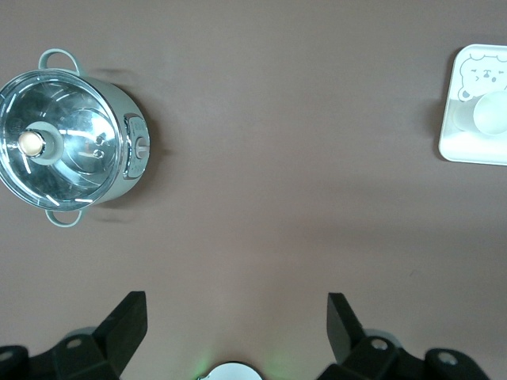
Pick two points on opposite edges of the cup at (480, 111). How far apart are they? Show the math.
Real span ~ 6.0 cm
Opposite edges: (480, 96), (480, 132)
Span in the image = 132 - 96 = 36 px
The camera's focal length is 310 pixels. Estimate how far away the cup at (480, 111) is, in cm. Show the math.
Distance from the camera = focal length * real span / span in the image = 310 * 6.0 / 36 = 51.7 cm
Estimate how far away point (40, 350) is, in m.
0.757
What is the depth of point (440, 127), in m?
0.612
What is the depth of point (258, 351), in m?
0.725
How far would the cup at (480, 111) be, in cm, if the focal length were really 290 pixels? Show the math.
Distance from the camera = focal length * real span / span in the image = 290 * 6.0 / 36 = 48.3 cm
